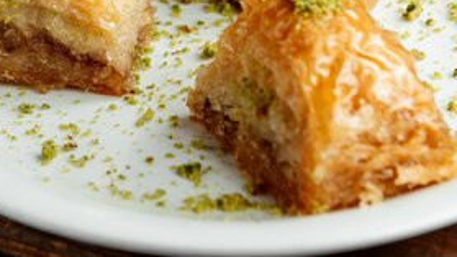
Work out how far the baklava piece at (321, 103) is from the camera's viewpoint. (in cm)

approximately 51.7 cm

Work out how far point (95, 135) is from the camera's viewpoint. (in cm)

approximately 54.7 cm

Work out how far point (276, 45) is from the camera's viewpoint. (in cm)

approximately 52.9 cm

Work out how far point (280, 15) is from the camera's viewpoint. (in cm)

approximately 53.4 cm

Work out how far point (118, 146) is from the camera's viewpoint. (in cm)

approximately 54.4 cm

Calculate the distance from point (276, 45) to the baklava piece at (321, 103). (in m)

approximately 0.018 m

